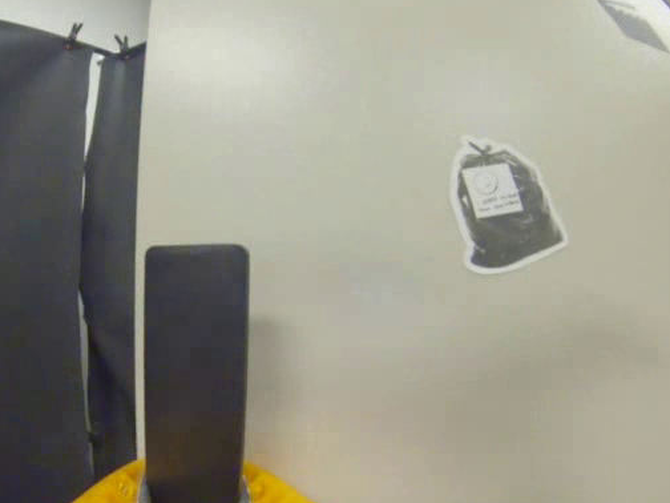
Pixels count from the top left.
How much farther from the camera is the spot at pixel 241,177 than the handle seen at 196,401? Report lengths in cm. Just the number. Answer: 4.8
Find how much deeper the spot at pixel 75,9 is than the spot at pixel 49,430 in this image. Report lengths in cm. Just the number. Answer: 54.4
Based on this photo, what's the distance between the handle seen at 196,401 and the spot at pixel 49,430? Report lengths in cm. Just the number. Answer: 86.3
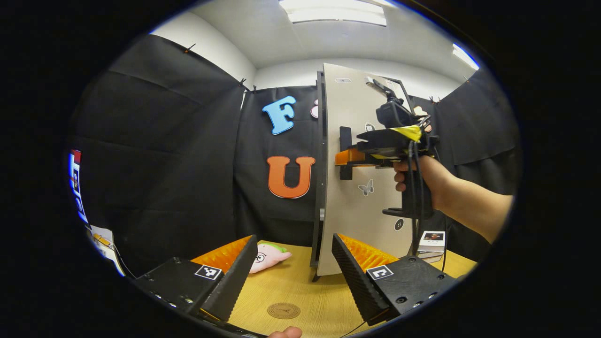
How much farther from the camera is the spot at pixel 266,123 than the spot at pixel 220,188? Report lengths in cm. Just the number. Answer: 17.7
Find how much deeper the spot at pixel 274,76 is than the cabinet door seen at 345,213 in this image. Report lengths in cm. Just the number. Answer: 130.6
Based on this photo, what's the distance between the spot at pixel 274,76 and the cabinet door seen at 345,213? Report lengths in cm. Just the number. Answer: 213.2
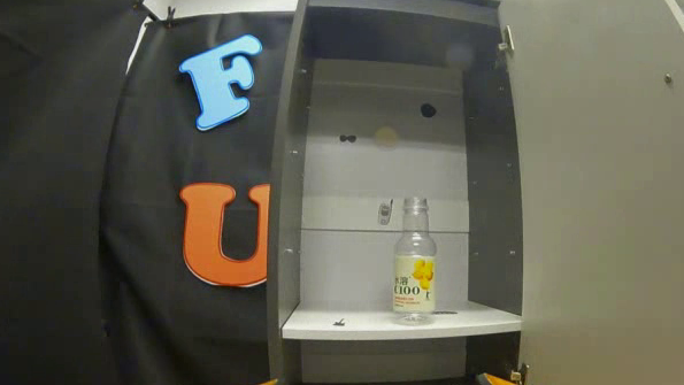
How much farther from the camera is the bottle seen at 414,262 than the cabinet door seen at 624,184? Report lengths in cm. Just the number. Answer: 22.1
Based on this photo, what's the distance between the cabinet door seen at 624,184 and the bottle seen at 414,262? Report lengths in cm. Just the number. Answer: 30.9
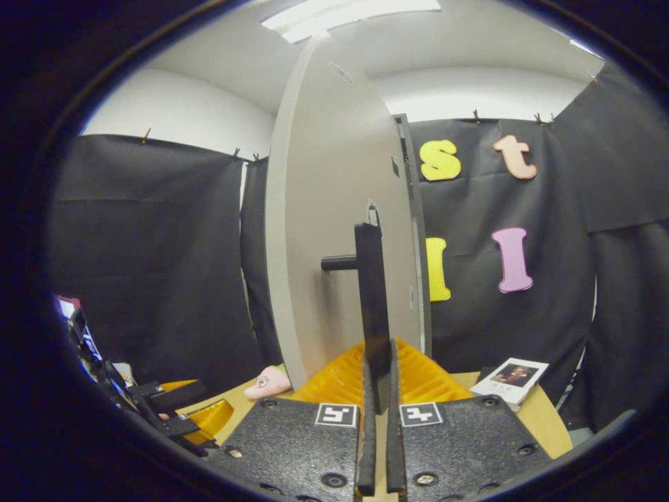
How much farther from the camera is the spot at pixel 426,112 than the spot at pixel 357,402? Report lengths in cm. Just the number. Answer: 83.8
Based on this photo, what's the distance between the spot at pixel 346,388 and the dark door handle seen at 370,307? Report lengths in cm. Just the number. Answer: 5.1
